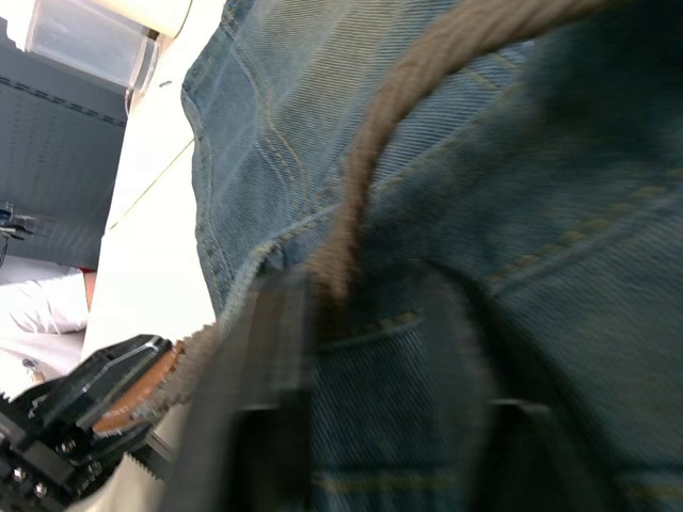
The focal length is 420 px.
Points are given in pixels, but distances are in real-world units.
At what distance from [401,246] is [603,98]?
0.054 m

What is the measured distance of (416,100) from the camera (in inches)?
3.60

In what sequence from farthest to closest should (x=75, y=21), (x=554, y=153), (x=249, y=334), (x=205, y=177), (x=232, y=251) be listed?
(x=75, y=21) > (x=205, y=177) > (x=232, y=251) > (x=554, y=153) > (x=249, y=334)

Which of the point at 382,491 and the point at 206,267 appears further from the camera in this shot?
the point at 206,267

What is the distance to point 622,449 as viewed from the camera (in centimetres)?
6.9

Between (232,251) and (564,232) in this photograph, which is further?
(232,251)

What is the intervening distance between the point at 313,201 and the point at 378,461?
0.095 m

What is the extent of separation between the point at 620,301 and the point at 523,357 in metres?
0.021

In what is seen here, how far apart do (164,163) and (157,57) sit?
0.216 meters

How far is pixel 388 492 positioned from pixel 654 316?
0.065 meters

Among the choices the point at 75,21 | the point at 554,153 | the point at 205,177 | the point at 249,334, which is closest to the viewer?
the point at 249,334

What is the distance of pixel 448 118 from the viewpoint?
105mm

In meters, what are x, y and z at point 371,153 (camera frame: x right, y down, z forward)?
(0.007, -0.023, 0.097)

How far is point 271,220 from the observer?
7.15 inches

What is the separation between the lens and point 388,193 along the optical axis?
0.113 metres

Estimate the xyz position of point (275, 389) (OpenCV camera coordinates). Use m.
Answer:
(-0.010, 0.021, 0.062)

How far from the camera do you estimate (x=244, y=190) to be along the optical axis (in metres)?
0.209

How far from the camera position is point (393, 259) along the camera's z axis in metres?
0.109

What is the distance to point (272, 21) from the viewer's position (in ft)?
0.730

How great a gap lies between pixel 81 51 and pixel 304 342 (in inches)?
22.05

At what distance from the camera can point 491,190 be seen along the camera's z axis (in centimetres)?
9.7

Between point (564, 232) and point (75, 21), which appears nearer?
point (564, 232)

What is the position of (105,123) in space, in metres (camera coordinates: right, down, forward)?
(-0.412, -0.223, 0.719)
